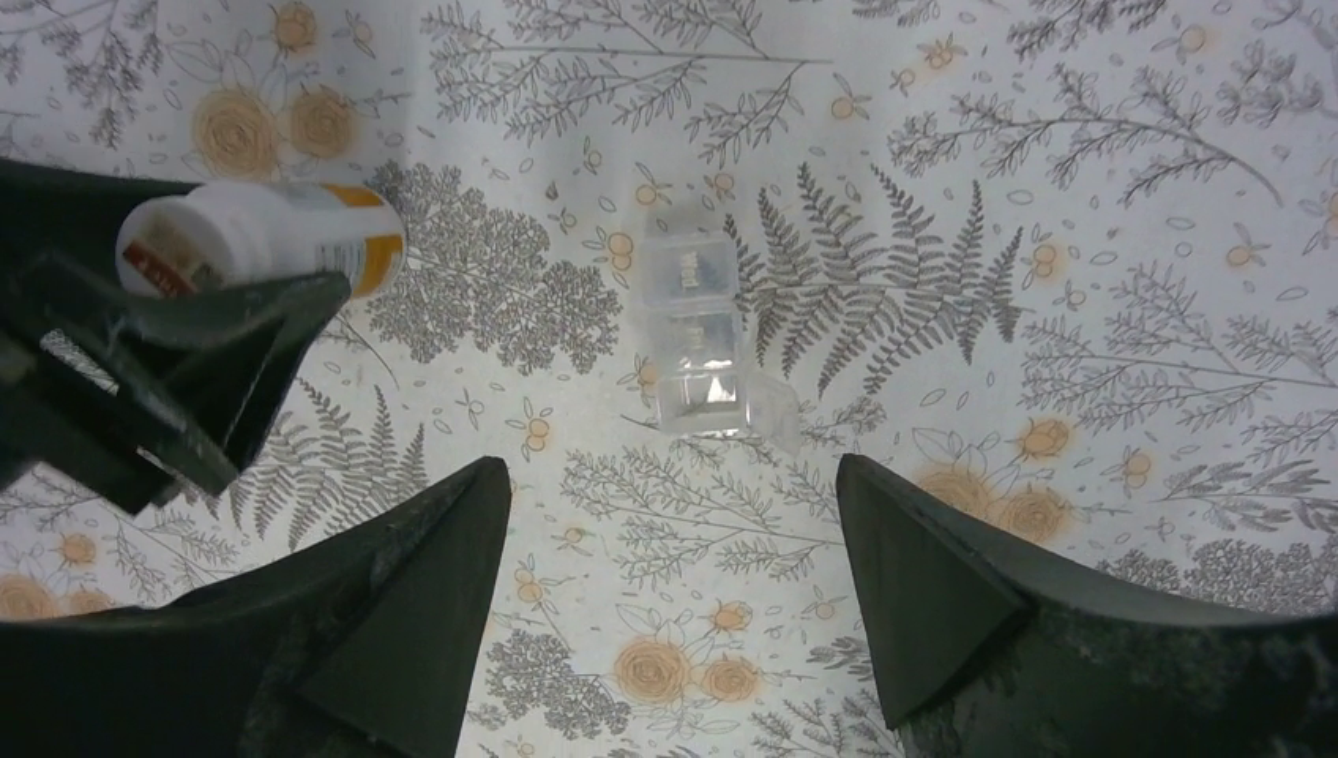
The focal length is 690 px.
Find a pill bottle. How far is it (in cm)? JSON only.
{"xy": [243, 232], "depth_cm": 21.6}
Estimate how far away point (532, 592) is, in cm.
35.6
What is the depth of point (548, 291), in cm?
31.1
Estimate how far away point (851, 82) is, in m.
0.277
